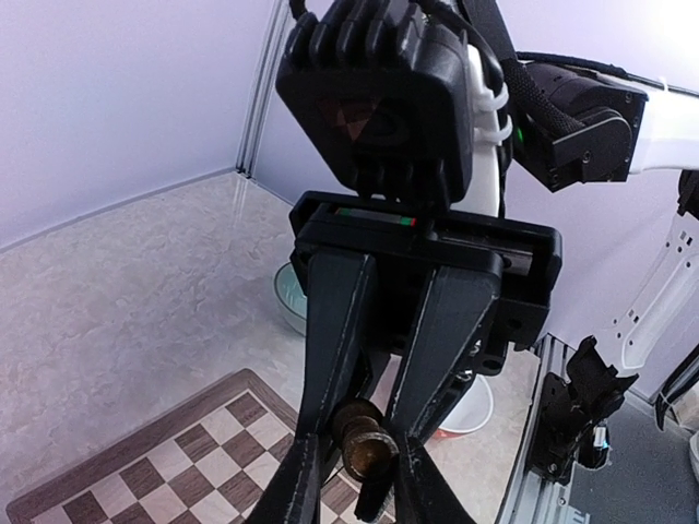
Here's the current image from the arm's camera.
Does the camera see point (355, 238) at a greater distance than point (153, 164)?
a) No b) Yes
a
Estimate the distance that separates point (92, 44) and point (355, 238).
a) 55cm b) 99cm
a
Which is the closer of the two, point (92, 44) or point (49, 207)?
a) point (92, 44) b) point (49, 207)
a
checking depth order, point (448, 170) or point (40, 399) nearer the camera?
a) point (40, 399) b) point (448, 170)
b
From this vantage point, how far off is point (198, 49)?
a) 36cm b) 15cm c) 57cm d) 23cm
c
